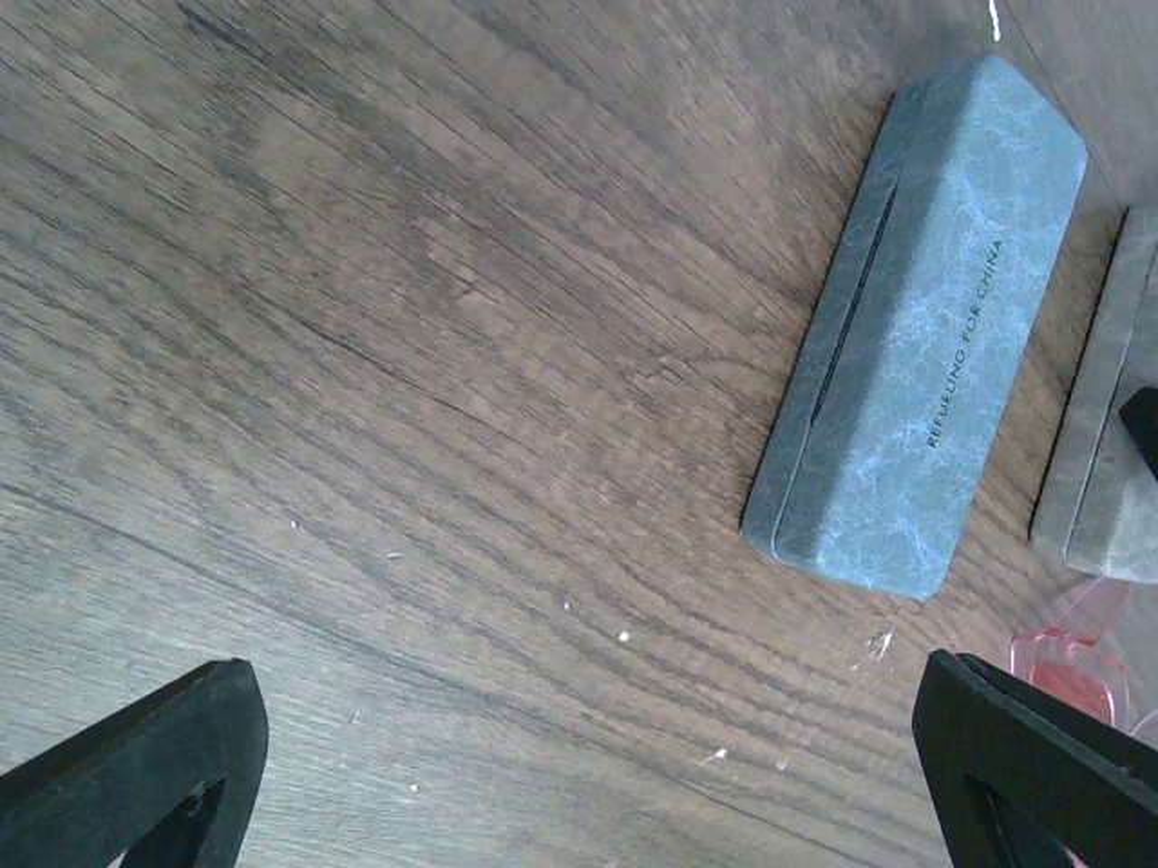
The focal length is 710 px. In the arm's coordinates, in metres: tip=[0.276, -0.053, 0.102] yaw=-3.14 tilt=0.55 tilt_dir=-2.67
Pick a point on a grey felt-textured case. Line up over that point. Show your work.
Grey felt-textured case: at (943, 263)
Going straight down, the gripper lands at: (405, 516)
Offset right in the picture ≈ 0.151 m
Offset up in the picture ≈ 0.063 m
Picture right, in the arm's axes = (cos(yaw), sin(yaw)) = (cos(-3.14), sin(-3.14)) = (-1.000, -0.002)
Picture up, in the arm's axes = (-sin(yaw), cos(yaw)) = (0.002, -1.000)
Move = offset right × picture right + offset up × picture up = 0.151 × (-1.000, -0.002) + 0.063 × (0.002, -1.000) = (-0.151, -0.063) m
Goal = tip + move = (0.276, -0.053) + (-0.151, -0.063) = (0.125, -0.116) m
Length of the move = √((-0.151)² + (-0.063)²) = 0.164 m
Lined up to begin with (within 0.02 m)? 0.164 ≥ 0.02, so no
